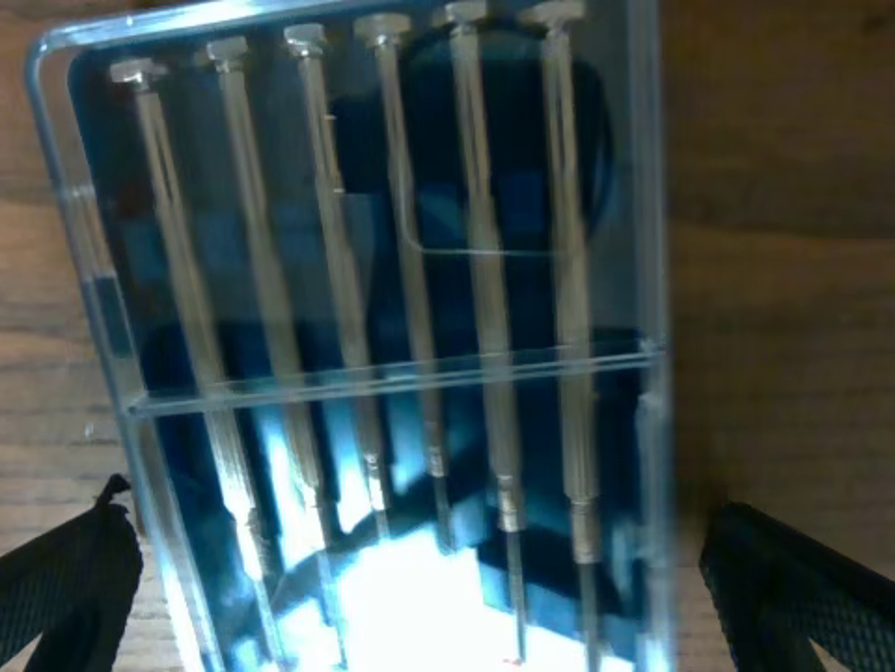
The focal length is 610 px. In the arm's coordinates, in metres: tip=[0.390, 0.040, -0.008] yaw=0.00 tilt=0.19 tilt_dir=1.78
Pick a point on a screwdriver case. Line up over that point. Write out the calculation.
Screwdriver case: at (409, 603)
Where the gripper would land: (417, 549)
Error right in the picture ≈ -0.001 m
Error up in the picture ≈ -0.011 m
Picture right, in the arm's axes = (cos(yaw), sin(yaw)) = (cos(0.00), sin(0.00)) = (1.000, 0.000)
Picture up, in the arm's axes = (-sin(yaw), cos(yaw)) = (0.000, 1.000)
Move = error right · picture right + error up · picture up = -0.001 · (1.000, 0.000) + (-0.011) · (0.000, 1.000) = (-0.001, -0.011) m
New position = tip + move = (0.390, 0.040) + (-0.001, -0.011) = (0.389, 0.029) m
Length of the move = √((-0.001)² + (-0.011)²) = 0.011 m
Lined up before the move (within 0.02 m)? 0.011 < 0.02, so yes
